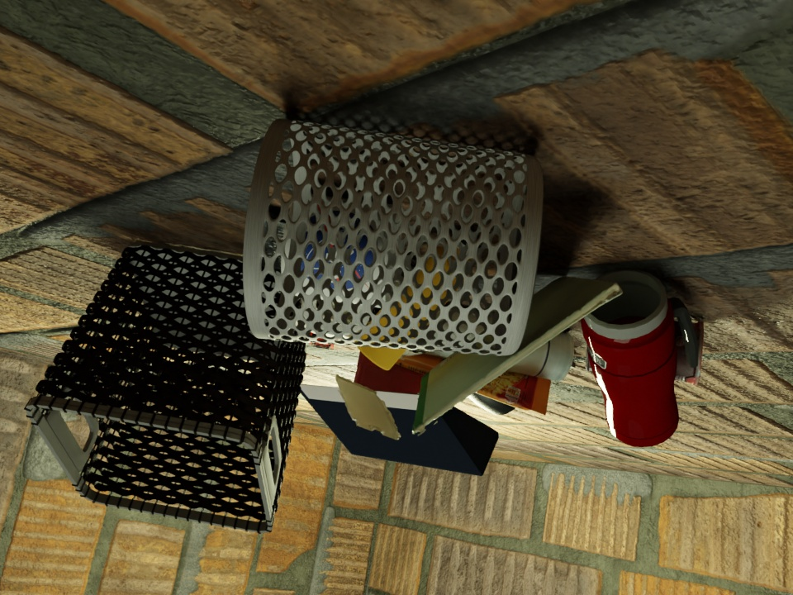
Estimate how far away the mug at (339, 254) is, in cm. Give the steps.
Opposite edges: (339, 187), (339, 342)
Actual span across the view: about 13.8 cm
Span in the image = 342 - 187 = 155 px
Focal length: about 760 px
Distance = focal length * actual span / span in the image = 760 * 13.8 / 155 = 67.7 cm
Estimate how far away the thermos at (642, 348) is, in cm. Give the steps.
Opposite edges: (640, 271), (640, 446)
Actual span across the view: about 17.7 cm
Span in the image = 446 - 271 = 175 px
Distance = focal length * actual span / span in the image = 760 * 17.7 / 175 = 76.9 cm
